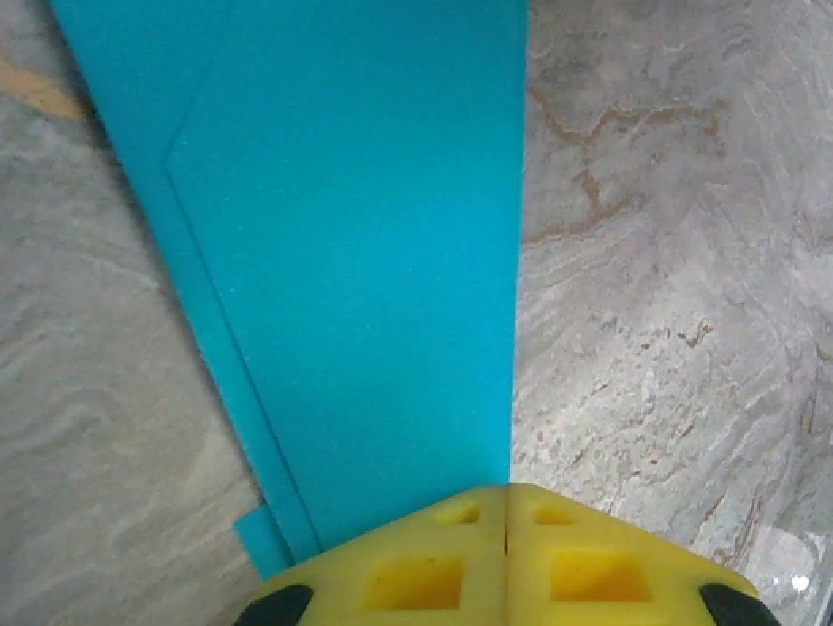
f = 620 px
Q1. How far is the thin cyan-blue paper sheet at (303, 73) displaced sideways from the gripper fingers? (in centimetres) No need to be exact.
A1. 2 cm left

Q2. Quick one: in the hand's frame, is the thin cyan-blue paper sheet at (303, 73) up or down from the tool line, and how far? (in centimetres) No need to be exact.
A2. 6 cm up

